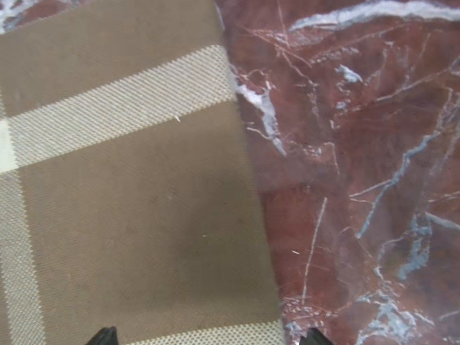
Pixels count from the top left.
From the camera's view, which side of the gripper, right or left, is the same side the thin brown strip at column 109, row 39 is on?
left
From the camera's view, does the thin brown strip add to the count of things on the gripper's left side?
yes
